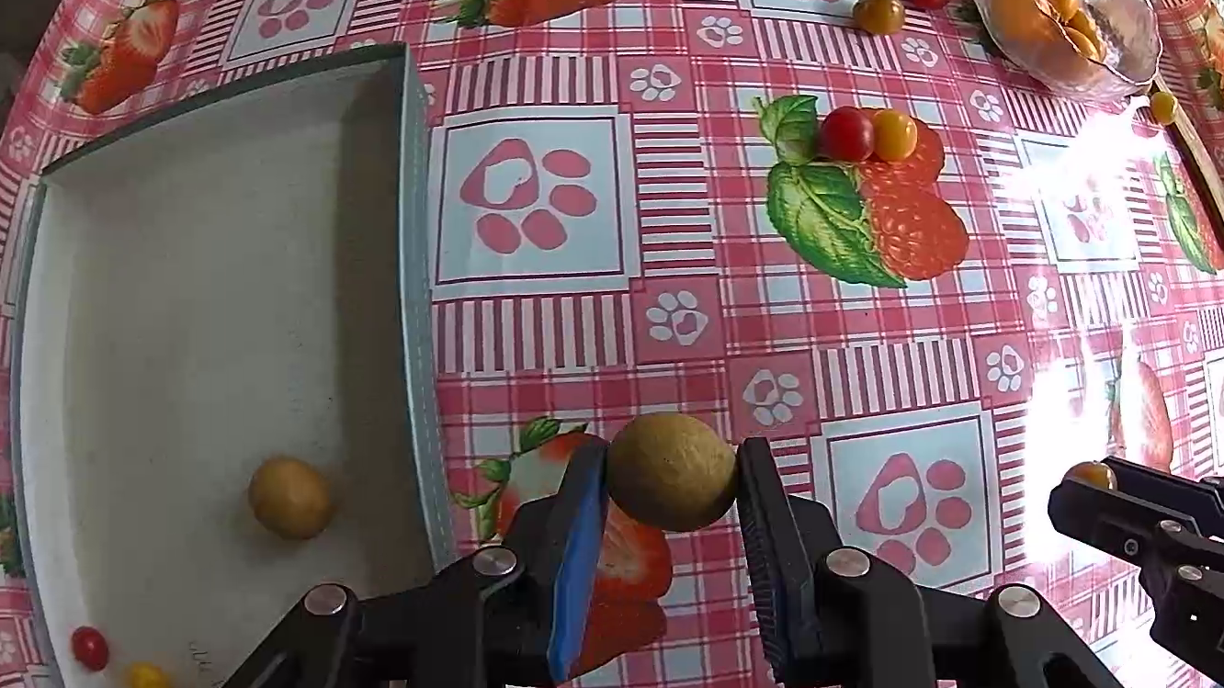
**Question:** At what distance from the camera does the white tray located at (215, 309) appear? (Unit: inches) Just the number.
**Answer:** 6.4

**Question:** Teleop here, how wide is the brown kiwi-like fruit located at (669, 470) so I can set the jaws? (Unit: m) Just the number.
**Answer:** 0.025

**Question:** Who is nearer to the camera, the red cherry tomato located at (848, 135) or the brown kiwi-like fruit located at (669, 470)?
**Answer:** brown kiwi-like fruit

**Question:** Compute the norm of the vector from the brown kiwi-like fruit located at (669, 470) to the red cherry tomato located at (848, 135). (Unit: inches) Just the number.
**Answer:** 5.8

